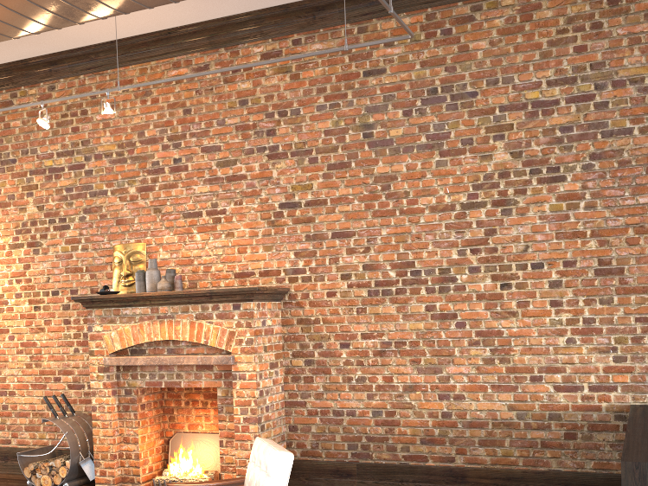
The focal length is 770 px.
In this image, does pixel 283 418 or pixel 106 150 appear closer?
pixel 283 418

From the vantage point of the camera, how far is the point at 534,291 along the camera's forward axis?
6261 mm

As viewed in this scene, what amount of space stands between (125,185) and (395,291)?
306 centimetres

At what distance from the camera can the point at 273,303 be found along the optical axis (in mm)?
7018

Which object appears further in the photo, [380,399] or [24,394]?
[24,394]

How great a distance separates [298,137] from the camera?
23.6 ft

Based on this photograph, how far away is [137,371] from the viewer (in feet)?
23.6

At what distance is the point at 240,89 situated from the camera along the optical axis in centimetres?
746

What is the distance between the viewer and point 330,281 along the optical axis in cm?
697

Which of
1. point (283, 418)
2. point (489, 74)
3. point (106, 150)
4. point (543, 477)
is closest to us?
point (543, 477)

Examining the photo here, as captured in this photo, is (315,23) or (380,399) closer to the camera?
(380,399)

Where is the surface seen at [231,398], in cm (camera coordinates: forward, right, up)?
(678, -83, -139)

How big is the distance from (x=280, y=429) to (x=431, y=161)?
2.75 meters

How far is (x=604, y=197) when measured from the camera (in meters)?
6.11

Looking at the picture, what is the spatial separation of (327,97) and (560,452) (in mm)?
3686

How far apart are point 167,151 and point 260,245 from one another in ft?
4.59

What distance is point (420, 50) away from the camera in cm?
680

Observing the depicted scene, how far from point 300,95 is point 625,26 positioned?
2764 mm

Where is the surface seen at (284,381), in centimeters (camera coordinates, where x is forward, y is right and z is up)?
(708, -37, -129)

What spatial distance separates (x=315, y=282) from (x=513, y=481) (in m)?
2.46

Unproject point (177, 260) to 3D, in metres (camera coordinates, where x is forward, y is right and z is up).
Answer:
(7.62, -1.44, -0.18)

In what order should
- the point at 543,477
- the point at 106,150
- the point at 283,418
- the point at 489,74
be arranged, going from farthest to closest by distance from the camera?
1. the point at 106,150
2. the point at 283,418
3. the point at 489,74
4. the point at 543,477

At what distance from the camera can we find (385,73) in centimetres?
691
